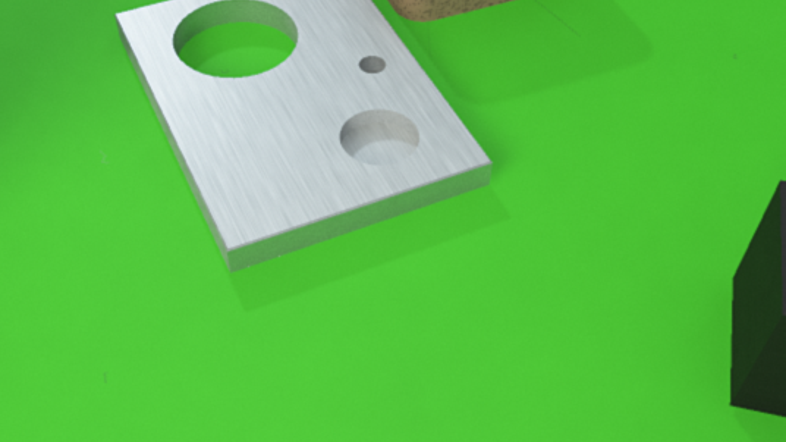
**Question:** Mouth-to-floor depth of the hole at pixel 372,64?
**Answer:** around 0.6 cm

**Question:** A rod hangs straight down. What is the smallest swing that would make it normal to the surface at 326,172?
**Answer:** around 0°

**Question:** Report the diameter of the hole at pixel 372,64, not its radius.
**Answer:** around 0.8 cm

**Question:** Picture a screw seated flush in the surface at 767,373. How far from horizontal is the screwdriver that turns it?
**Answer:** around 0°

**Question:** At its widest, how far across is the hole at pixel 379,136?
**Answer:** around 2.2 cm

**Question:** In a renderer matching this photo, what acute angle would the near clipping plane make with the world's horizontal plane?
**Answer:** around 41°

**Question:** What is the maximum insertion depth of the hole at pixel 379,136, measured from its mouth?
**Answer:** around 0.5 cm

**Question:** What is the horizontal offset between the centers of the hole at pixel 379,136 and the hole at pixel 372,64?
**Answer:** around 3.0 cm

